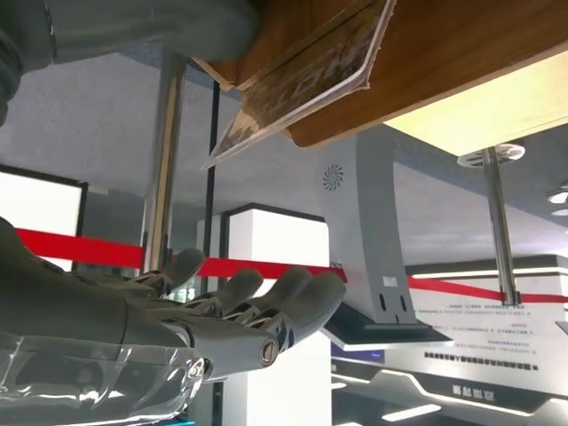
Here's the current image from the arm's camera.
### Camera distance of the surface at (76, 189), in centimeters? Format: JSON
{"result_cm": 278.9}

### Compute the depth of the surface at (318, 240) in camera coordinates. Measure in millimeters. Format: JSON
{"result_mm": 3875}

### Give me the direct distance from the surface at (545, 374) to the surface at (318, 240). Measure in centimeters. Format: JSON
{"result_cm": 434.6}

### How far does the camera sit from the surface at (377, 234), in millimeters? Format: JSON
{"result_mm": 1187}

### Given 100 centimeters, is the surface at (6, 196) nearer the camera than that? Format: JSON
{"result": false}

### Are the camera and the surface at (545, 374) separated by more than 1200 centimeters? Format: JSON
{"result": false}

